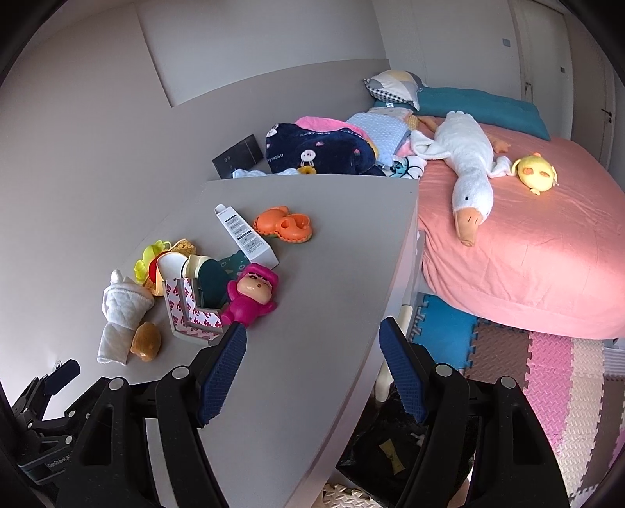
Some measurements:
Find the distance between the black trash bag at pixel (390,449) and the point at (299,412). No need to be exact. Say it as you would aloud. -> seven hundred four millimetres
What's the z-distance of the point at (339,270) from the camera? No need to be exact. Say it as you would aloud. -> two hundred thirty-six millimetres
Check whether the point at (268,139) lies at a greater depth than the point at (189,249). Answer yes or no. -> yes
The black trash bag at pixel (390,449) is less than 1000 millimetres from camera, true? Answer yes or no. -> yes
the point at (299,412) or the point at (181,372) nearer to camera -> the point at (181,372)
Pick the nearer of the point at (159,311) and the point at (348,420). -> the point at (348,420)
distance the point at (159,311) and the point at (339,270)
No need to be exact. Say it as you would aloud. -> two hundred thirty-two millimetres
